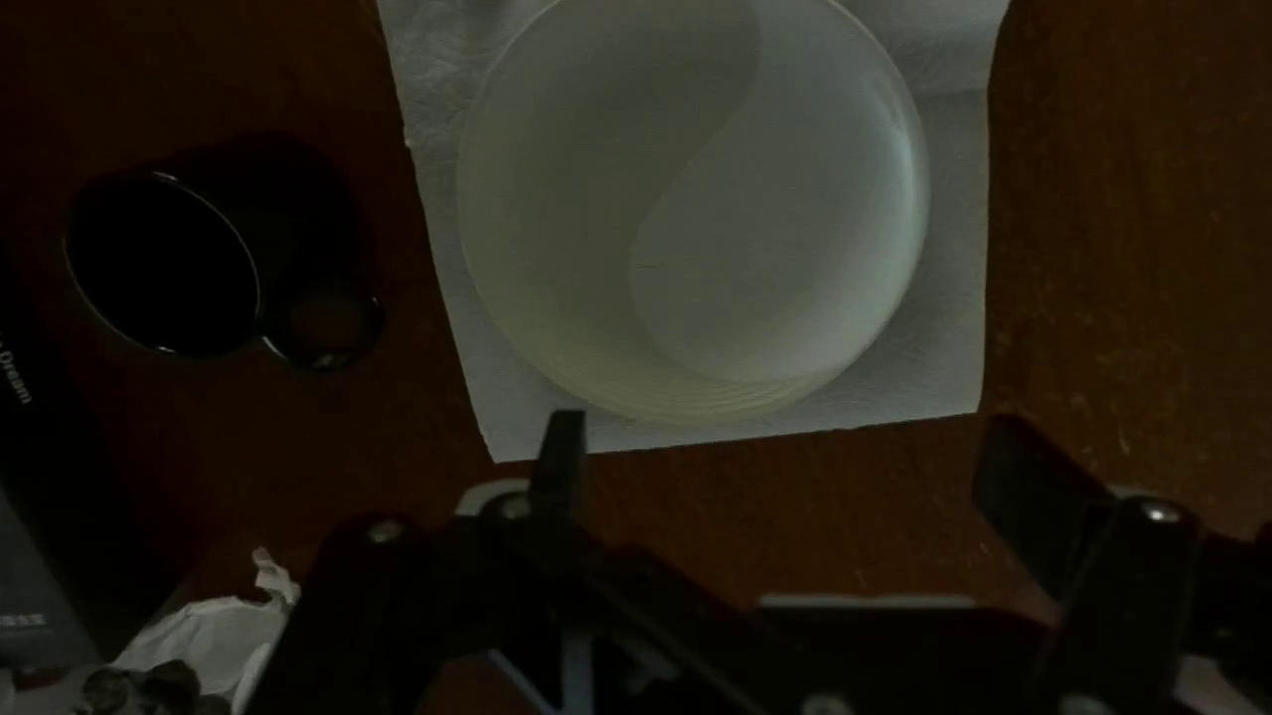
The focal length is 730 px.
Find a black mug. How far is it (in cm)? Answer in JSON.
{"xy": [183, 244], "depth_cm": 33.9}
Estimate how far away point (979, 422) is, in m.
0.409
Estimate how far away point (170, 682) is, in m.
0.494
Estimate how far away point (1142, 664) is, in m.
0.076
